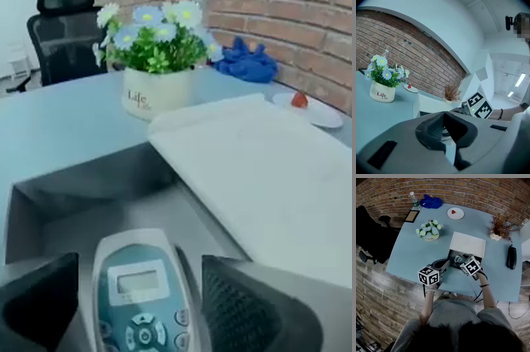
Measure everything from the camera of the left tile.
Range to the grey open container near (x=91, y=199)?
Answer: 6.6 inches
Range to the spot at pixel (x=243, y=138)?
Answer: 6.0 inches
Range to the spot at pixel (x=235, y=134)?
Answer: 6.2 inches
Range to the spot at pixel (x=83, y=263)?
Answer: 5.4 inches
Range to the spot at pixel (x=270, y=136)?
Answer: 6.2 inches
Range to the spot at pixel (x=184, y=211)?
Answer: 7.1 inches
